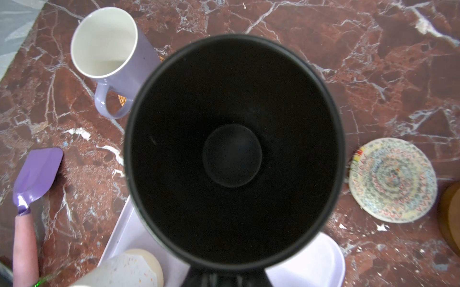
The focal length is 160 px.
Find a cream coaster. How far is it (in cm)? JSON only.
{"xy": [393, 179], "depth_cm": 22.0}
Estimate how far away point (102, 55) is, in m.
0.24
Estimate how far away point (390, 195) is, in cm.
21.8
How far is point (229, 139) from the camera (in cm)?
15.9
